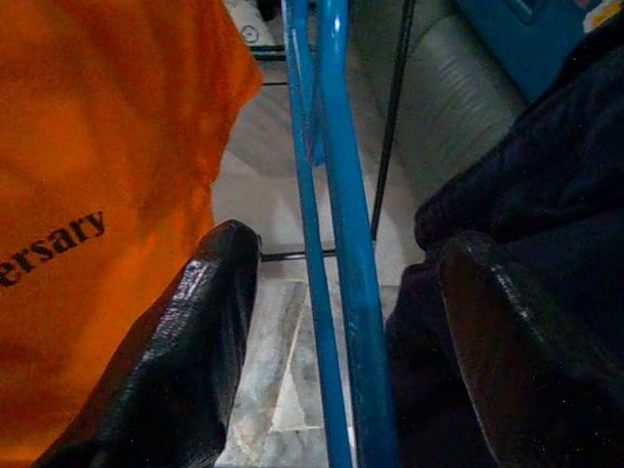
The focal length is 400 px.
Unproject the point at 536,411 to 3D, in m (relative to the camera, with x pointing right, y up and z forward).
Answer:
(0.036, -0.030, 0.064)

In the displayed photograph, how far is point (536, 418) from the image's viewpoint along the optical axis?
0.06 metres

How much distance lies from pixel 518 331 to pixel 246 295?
0.167ft

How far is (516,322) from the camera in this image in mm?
66

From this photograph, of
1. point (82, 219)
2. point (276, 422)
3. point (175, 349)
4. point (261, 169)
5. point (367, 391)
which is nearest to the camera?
point (175, 349)

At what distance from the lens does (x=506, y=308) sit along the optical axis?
0.226ft

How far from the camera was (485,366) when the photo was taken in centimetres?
7.8

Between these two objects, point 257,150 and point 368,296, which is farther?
point 257,150

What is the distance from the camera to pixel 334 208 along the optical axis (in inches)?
3.47

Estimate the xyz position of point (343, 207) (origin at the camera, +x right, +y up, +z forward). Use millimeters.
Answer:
(7, 5, 86)

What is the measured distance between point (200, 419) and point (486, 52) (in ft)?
2.55

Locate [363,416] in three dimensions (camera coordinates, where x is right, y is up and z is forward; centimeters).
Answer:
(1.0, -3.7, 7.8)

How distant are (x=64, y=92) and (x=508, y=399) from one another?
0.744 feet

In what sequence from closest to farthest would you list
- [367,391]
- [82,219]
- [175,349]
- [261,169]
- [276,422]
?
[175,349], [367,391], [82,219], [276,422], [261,169]

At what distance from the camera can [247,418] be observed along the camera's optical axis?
2.341 ft

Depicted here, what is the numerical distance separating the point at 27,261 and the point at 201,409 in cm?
20.4

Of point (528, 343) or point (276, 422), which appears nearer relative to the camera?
point (528, 343)

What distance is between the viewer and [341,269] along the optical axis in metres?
0.09

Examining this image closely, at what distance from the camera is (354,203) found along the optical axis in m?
0.09

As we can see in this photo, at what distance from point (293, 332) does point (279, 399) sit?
0.13 meters

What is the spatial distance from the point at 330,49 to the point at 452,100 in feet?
2.25

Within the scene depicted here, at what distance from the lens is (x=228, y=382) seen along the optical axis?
72mm

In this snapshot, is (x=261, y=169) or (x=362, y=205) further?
(x=261, y=169)
